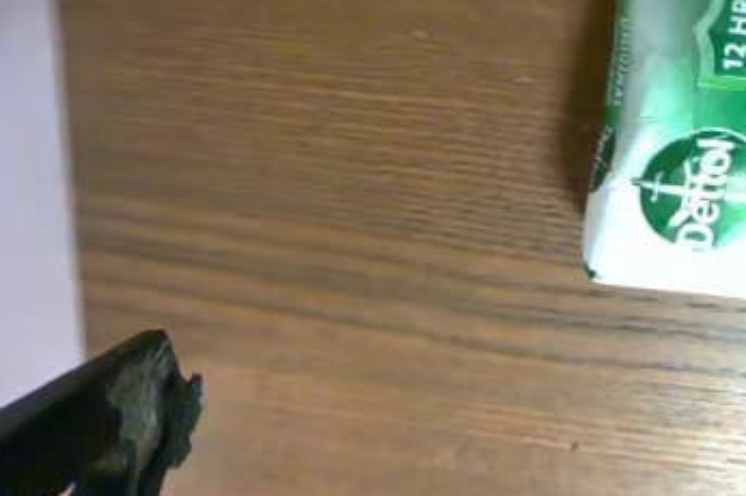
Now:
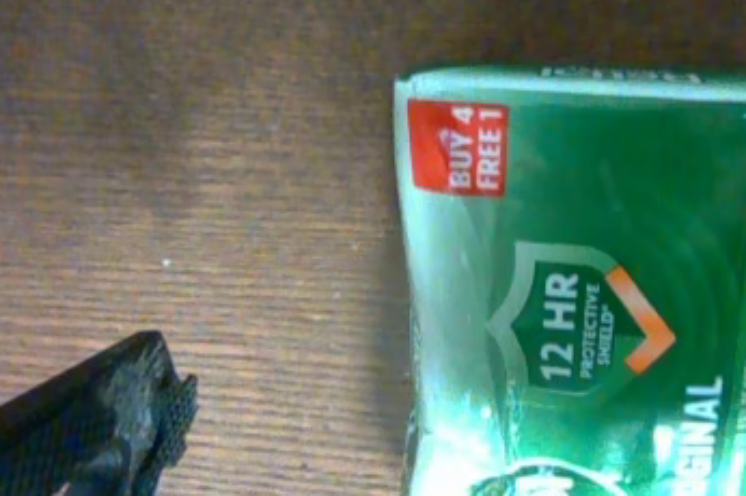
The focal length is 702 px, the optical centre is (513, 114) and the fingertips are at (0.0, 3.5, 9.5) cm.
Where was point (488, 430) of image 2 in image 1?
[682, 106]
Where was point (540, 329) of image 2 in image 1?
[726, 34]
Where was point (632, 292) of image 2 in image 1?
out of view
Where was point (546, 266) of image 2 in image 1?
out of view
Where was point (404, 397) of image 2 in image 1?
[582, 142]
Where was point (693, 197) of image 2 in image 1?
out of view
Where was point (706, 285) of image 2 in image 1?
out of view
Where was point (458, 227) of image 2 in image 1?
out of view
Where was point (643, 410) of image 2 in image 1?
out of view
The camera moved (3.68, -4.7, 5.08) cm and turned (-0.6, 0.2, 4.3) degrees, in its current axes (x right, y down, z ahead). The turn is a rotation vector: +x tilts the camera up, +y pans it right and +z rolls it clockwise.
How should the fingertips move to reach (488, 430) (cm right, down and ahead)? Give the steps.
Same point in image 1: (682, 106)
Lens distortion: small
With the camera's turn undone = (682, 106) rotated by (0.6, -0.2, -4.3) degrees = (678, 86)
Disparity in y = 86 - 430 = -344 px
Pixels from centre = 86 - 114 = -28 px
Depth = (focal length * move down - pixels from centre * move ahead) / disparity = (702 * (-4.7) - (-28) * 5.08) / (-344) = (-3299.4 - (-142.24)) / (-344) = -3157.16 / (-344) = 9.2 cm
Right of the camera = (x - centre x) * depth / focal length = (488 - 513) * 9.2 / 702 = -0.3 cm
Down from the camera = (y - centre y) * depth / focal length = (430 - 114) * 9.2 / 702 = 4.1 cm
From the fingertips = (right, down, depth) - fingertips = (-0.3, 4.1, 9.2) - (0.0, 3.5, 9.5) = (-0.3, 0.6, -0.3) cm
Is that point where the fingertips would close? yes
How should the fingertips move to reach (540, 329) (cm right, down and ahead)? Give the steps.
Same point in image 1: (726, 34)
Lens distortion: small
With the camera's turn undone = (726, 34) rotated by (0.6, -0.2, -4.3) degrees = (717, 11)
Disparity in y = 11 - 329 = -318 px
Pixels from centre = 11 - 114 = -103 px
Depth = (focal length * move down - pixels from centre * move ahead) / disparity = (702 * (-4.7) - (-103) * 5.08) / (-318) = (-3299.4 - (-523.24)) / (-318) = -2776.16 / (-318) = 8.7 cm
Right of the camera = (x - centre x) * depth / focal length = (540 - 513) * 8.7 / 702 = 0.3 cm
Down from the camera = (y - centre y) * depth / focal length = (329 - 114) * 8.7 / 702 = 2.7 cm
From the fingertips = (right, down, depth) - fingertips = (0.3, 2.7, 8.7) - (0.0, 3.5, 9.5) = (0.3, -0.8, -0.8) cm
Is that point where the fingertips would close? maybe
